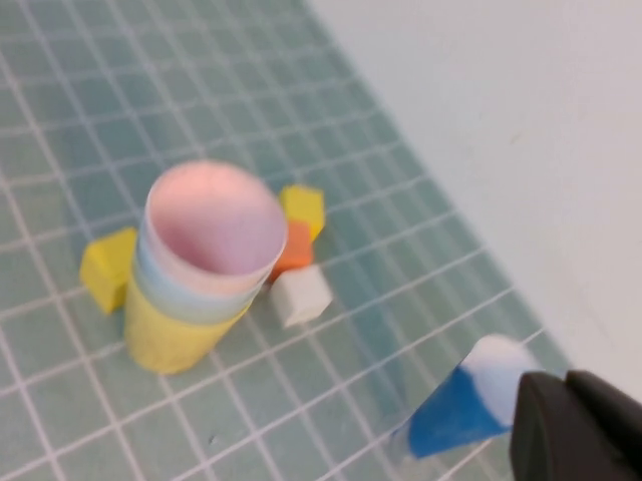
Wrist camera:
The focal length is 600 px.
(1) For grasp planning: is the width of the pink cup located at (215, 225) less than 5 centimeters?
Solution: No
(2) with the pink cup located at (215, 225) as reference, is the yellow cup located at (166, 345) up or down in the image
Solution: Down
(3) is the light blue cup located at (184, 305) down or up from the pink cup located at (215, 225) in the photo? one word answer
Solution: Down
